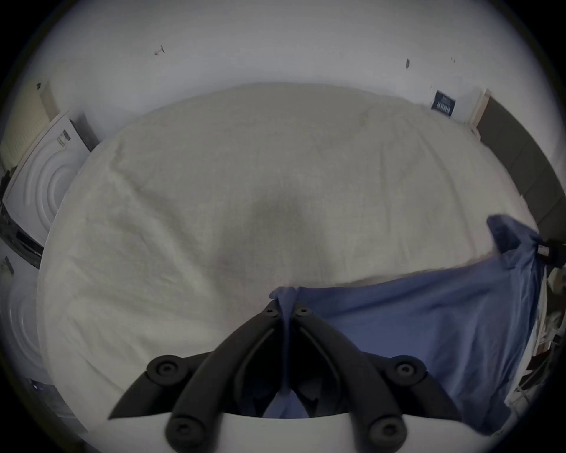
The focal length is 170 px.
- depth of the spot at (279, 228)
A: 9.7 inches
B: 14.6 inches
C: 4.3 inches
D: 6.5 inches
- D
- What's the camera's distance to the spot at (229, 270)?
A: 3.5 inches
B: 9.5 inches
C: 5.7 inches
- C
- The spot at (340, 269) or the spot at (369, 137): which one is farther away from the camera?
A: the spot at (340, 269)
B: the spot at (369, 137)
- B
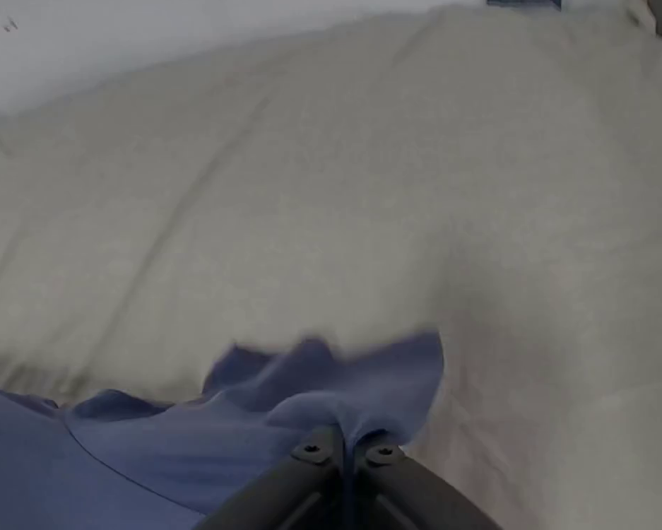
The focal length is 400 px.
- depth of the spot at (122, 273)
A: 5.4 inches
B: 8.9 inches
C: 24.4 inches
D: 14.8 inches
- D
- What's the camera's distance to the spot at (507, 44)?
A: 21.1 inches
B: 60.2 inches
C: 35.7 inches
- A
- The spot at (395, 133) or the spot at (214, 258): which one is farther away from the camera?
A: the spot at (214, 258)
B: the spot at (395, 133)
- B
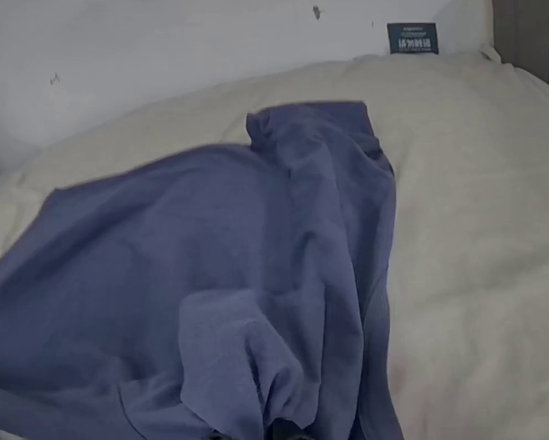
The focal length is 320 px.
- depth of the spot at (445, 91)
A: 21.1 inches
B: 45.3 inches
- A
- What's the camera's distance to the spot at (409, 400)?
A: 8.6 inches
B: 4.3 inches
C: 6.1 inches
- C
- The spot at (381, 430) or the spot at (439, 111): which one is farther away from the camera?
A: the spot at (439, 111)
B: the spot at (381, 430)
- A
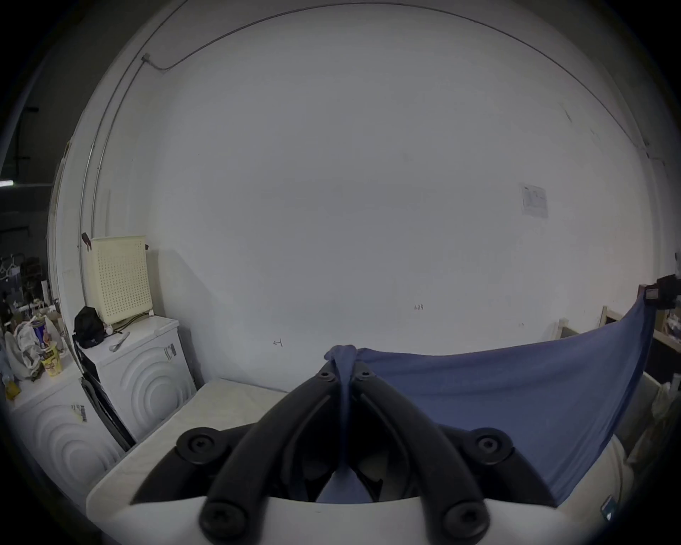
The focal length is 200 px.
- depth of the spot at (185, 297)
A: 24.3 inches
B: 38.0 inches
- B
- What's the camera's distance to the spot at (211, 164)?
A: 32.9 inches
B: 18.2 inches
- A
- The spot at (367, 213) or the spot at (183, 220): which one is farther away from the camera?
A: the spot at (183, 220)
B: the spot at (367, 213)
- A
